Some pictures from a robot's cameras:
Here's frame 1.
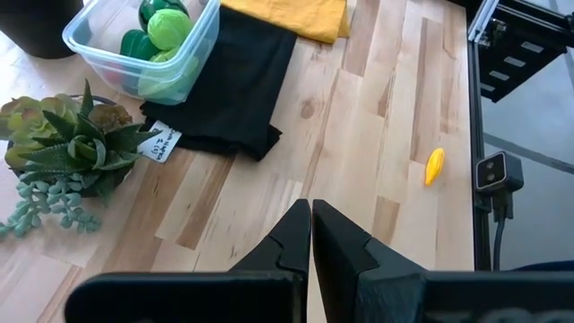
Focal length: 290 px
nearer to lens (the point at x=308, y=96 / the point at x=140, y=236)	the point at x=140, y=236
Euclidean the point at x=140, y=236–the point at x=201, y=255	0.065 m
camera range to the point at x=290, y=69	0.432 m
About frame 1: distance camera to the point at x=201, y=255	0.298 m
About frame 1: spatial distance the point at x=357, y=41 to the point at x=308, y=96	0.160 m
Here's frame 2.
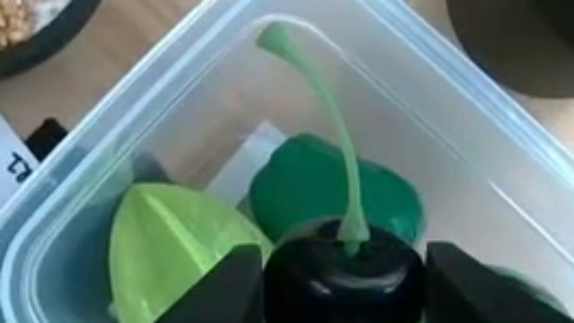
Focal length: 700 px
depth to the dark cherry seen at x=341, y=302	0.098 m
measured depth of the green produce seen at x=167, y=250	0.194 m
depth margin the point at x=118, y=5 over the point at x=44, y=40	0.058 m
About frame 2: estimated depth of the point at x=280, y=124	0.248 m
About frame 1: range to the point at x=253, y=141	0.342 m
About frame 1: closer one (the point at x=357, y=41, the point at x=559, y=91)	the point at x=357, y=41
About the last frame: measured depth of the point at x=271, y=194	0.214 m
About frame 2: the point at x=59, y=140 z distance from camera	0.234 m
